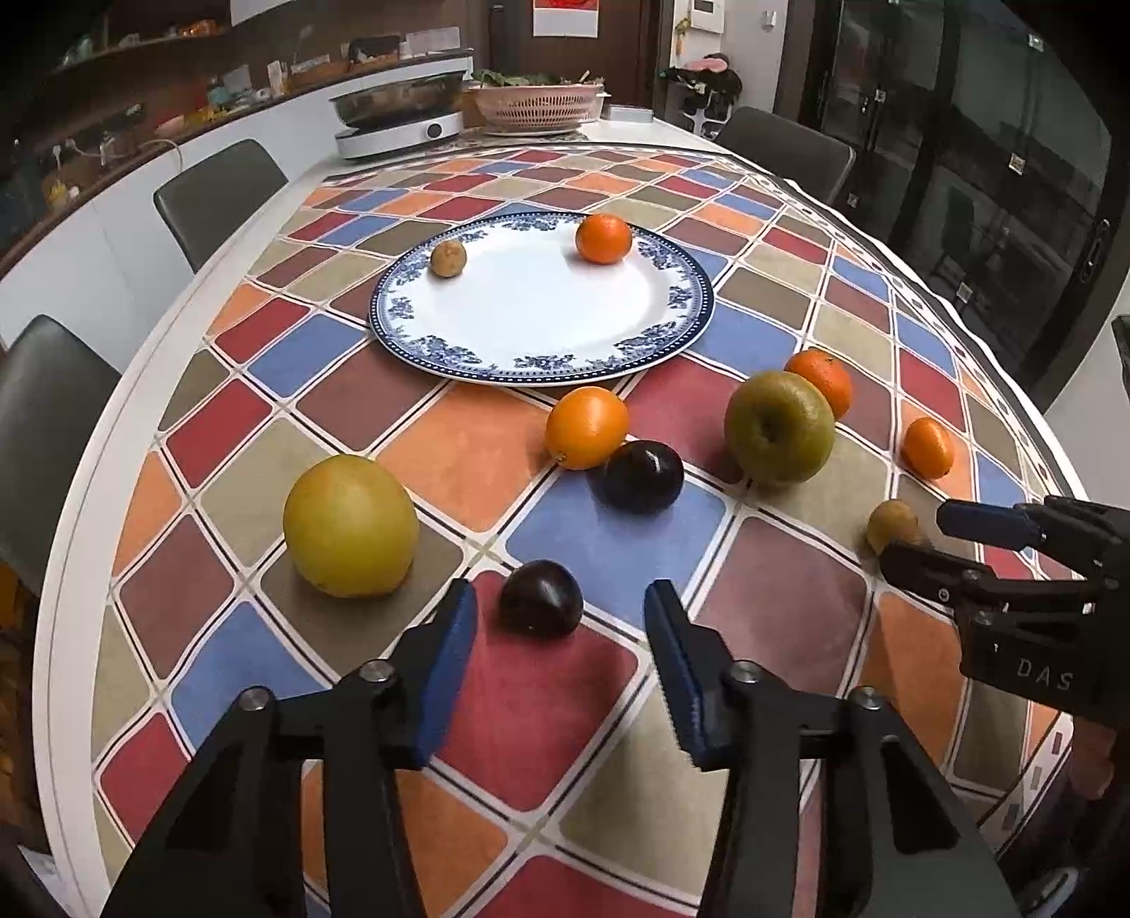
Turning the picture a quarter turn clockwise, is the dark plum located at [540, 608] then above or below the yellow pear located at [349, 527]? below
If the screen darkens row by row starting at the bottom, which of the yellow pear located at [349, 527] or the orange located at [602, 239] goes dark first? the yellow pear
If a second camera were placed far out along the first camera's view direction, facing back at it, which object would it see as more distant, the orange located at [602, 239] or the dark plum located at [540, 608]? the dark plum
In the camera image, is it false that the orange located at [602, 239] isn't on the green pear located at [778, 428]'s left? yes
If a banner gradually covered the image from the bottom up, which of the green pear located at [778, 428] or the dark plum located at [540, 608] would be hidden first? the dark plum
